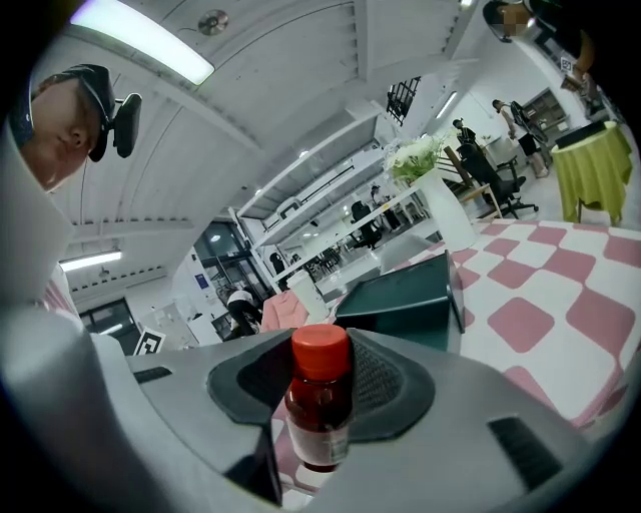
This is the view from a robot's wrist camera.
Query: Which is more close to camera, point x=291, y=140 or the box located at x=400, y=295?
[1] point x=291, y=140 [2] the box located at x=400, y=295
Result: [2]
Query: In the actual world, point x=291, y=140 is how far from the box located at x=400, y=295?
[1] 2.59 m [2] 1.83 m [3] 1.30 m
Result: [1]
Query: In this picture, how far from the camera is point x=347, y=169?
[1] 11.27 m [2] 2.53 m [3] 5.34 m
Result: [3]
